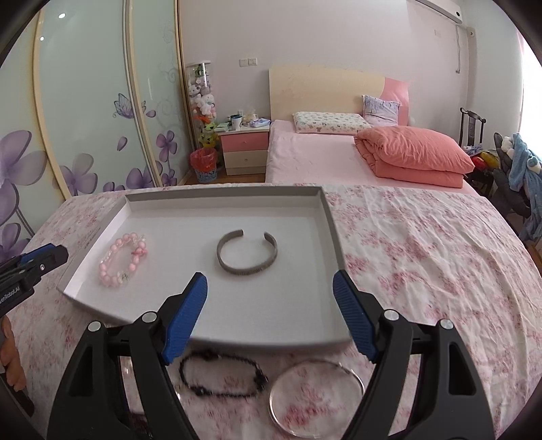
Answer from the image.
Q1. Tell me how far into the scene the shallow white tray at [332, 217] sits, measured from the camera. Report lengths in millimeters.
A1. 223

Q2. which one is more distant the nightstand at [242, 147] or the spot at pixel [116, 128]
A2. nightstand at [242, 147]

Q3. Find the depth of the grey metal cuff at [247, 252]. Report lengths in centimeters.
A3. 23.2

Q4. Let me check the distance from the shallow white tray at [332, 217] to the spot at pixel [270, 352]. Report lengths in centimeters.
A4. 15.2

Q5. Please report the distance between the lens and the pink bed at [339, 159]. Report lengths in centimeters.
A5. 116.3

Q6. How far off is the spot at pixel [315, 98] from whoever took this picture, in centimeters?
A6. 173.7

